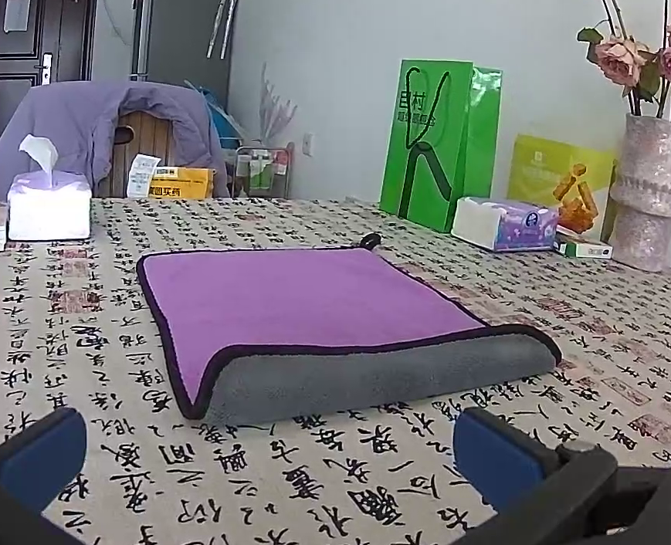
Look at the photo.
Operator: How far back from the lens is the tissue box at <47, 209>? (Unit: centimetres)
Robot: 59.6cm
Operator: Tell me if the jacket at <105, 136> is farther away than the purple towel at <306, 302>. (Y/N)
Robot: Y
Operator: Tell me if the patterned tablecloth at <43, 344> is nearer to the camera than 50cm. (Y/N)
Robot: Y
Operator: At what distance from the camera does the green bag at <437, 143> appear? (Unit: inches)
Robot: 34.9in
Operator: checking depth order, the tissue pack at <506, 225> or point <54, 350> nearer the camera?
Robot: Point <54, 350>
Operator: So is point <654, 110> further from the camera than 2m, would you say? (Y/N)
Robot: N
